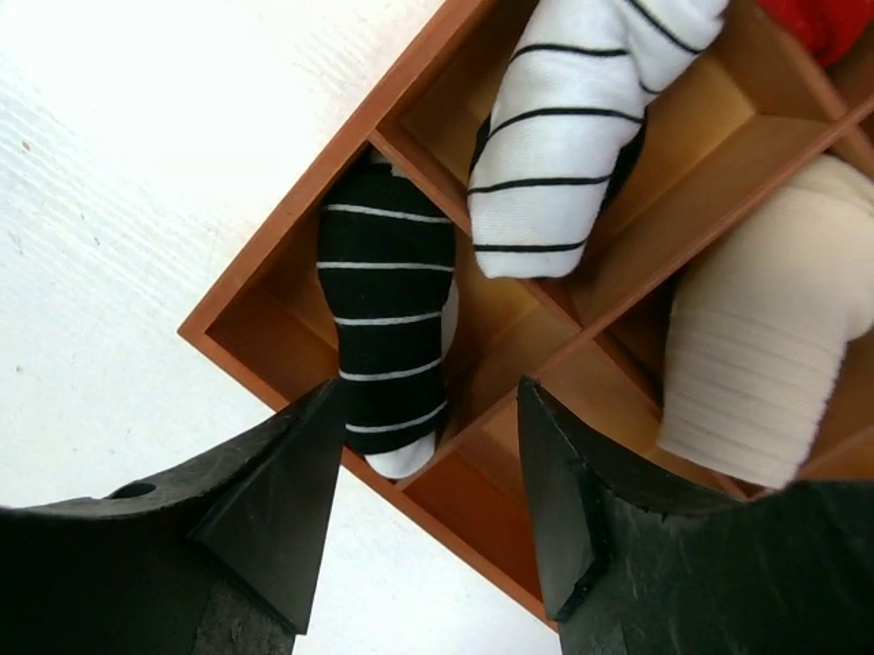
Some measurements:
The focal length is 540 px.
[request] Would a person facing the camera see the sock at 590,62 to the right of the smooth beige roll at 772,303?
[reply] Yes.
[request] Wedging a spacer between the smooth beige roll at 772,303 and the sock at 590,62, should it be placed just left or right of the smooth beige roll at 772,303 in the image?
[reply] Left.
